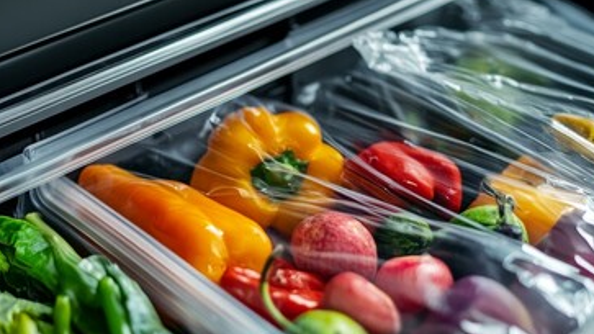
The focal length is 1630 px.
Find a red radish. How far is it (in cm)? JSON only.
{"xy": [334, 246], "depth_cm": 97.2}
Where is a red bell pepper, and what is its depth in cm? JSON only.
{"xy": [406, 174], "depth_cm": 104.8}
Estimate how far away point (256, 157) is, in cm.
107.0
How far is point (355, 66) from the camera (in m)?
1.194
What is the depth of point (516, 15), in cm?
125.4
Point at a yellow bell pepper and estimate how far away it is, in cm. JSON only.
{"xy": [269, 167], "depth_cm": 106.1}
